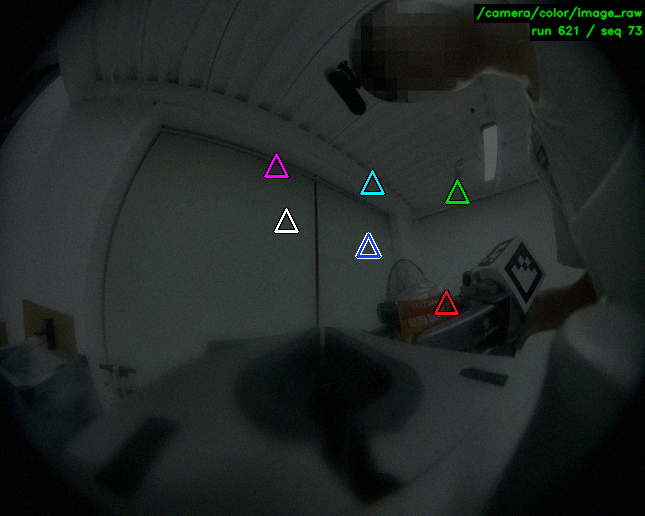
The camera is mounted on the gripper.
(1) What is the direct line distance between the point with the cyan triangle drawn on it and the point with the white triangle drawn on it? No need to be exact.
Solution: Approx. 1.5 meters
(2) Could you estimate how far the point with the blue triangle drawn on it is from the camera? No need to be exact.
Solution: Approx. 2.1 meters
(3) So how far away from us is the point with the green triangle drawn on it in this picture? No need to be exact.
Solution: Approx. 2.3 meters
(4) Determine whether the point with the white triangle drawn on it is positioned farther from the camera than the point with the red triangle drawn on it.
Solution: Yep
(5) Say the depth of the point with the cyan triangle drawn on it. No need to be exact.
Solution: Approx. 2.1 meters
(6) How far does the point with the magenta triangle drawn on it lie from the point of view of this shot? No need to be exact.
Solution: Approx. 1.4 meters
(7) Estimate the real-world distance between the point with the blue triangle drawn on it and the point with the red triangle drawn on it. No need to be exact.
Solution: Approx. 2.0 meters
